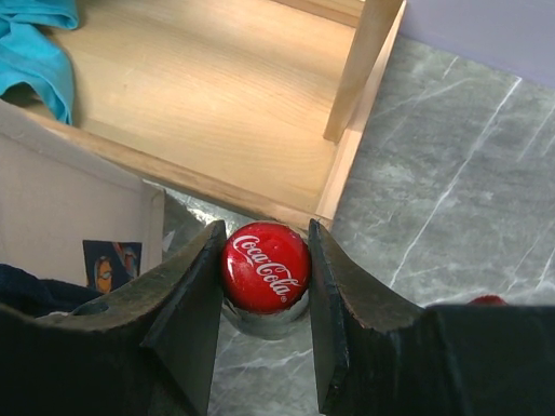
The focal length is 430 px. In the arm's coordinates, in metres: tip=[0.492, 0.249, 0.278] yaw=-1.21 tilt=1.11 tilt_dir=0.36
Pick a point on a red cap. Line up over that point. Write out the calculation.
Red cap: at (267, 267)
Where the gripper would land: (266, 231)
Offset right in the picture ≈ 0.002 m
Offset up in the picture ≈ -0.012 m
Picture right, in the arm's axes = (cos(yaw), sin(yaw)) = (cos(-1.21), sin(-1.21)) = (0.353, -0.936)
Picture up, in the arm's axes = (-sin(yaw), cos(yaw)) = (0.936, 0.353)
Move = offset right · picture right + offset up · picture up = 0.002 · (0.353, -0.936) + (-0.012) · (0.936, 0.353) = (-0.011, -0.006) m
Target = tip + move = (0.492, 0.249) + (-0.011, -0.006) = (0.481, 0.243) m
Length of the move = √((-0.011)² + (-0.006)²) = 0.013 m
Already lined up (within 0.02 m)? 0.013 < 0.02, so yes
